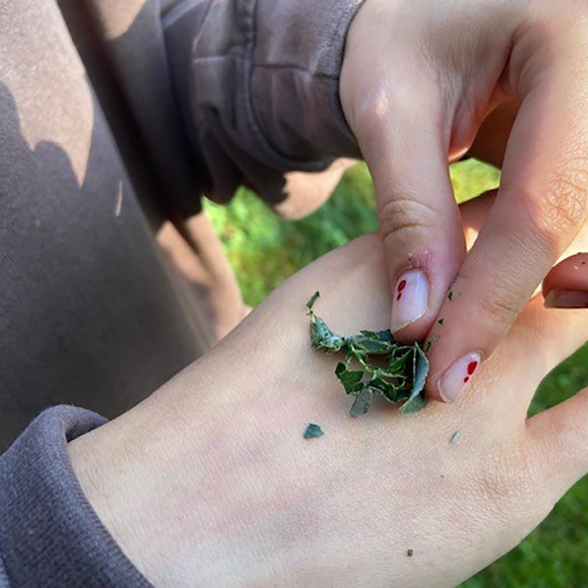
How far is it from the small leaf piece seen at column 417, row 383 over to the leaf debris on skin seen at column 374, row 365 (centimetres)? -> Estimated: 1.0 centimetres.
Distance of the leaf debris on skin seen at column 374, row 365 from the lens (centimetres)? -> Roughly 24.3 centimetres from the viewpoint.
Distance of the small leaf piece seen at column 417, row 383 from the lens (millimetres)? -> Its depth is about 240 millimetres.
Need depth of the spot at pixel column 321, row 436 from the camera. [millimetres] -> Around 234 millimetres.
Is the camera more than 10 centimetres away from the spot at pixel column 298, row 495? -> Yep.
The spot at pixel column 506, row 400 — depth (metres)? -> Around 0.250 metres.
